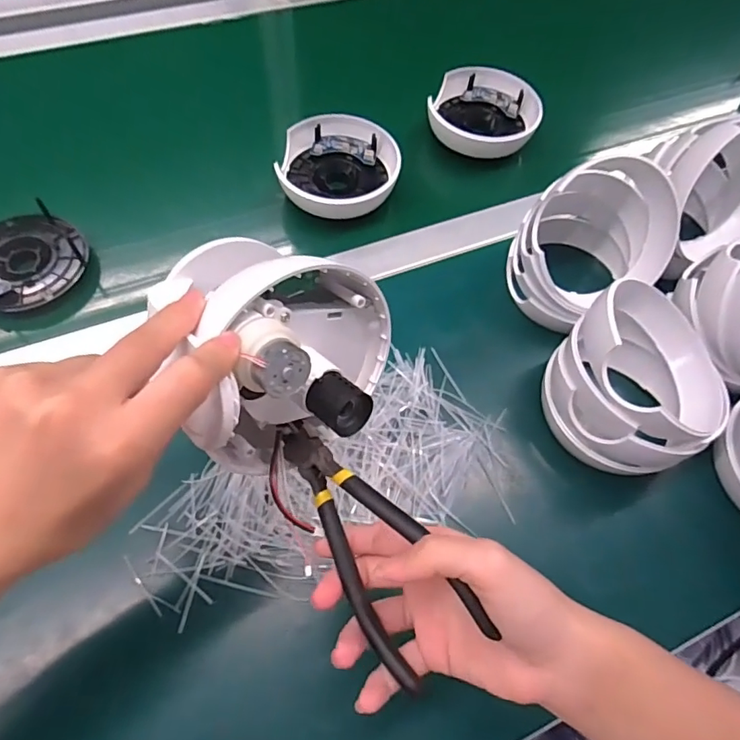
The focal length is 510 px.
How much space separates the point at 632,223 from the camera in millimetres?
436

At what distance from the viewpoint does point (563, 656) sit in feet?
0.713

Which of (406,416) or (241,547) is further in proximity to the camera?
(406,416)

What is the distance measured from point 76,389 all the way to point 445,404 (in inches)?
11.21

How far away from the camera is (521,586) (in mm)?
215

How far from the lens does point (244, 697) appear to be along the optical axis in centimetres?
30.8

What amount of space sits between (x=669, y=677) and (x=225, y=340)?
0.239 m

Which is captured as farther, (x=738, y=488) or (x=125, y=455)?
(x=738, y=488)

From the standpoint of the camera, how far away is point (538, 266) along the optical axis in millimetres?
404

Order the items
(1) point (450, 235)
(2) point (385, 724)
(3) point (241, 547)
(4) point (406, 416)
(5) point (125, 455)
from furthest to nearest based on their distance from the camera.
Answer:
(1) point (450, 235) → (4) point (406, 416) → (3) point (241, 547) → (2) point (385, 724) → (5) point (125, 455)

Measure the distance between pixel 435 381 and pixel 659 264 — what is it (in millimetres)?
208

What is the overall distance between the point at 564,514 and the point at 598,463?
0.047m

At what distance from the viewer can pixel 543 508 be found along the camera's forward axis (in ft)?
1.234

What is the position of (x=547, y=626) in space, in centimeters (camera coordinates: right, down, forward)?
(7.5, 10.8, 21.6)

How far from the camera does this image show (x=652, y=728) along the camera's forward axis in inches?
8.65

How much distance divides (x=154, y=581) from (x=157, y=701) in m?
0.068

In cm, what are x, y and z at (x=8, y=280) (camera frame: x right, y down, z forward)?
(-29.7, -7.4, 41.9)

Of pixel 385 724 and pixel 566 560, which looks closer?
pixel 385 724

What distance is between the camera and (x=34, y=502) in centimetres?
16.8

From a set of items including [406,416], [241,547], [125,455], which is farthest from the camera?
[406,416]

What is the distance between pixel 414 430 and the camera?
39.1 centimetres

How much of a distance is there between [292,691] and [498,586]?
17.6 cm

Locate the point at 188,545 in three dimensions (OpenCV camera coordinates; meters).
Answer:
(-0.122, 0.118, 0.343)
